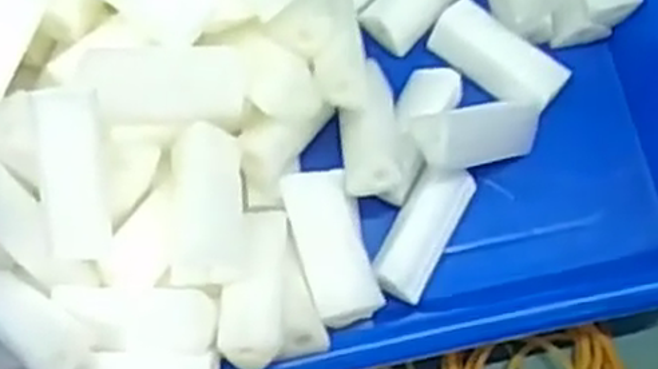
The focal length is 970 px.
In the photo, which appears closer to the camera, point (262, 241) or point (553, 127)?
point (262, 241)

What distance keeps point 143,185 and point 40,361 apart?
5.8 centimetres

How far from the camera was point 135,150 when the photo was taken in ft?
0.893

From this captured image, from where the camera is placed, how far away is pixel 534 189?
32.2cm

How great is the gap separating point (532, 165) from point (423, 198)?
0.148 ft

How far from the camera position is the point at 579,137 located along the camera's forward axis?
32.7 centimetres

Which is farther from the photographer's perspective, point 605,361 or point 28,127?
point 605,361

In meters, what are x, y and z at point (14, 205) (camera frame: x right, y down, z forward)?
(-0.086, 0.006, 0.266)

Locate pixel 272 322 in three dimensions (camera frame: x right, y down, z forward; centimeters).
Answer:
(-1.5, 3.7, 26.1)

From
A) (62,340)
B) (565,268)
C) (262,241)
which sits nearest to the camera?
(62,340)

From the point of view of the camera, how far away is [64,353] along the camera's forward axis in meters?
0.249

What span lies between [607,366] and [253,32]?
151 mm

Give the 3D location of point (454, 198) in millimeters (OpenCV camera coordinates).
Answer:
(40, 5, 310)

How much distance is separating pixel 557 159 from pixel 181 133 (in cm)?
12.7

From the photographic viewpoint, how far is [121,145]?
27.2 centimetres

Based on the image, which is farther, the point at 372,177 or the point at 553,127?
the point at 553,127

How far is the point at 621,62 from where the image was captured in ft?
1.101

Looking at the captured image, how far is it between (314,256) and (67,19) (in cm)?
10.0

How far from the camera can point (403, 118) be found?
12.60 inches

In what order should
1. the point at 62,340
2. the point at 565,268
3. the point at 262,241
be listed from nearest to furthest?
the point at 62,340 < the point at 262,241 < the point at 565,268

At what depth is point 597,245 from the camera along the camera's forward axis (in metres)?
0.311

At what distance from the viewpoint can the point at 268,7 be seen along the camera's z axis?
29.1cm

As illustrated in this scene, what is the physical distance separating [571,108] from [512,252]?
2.17 inches
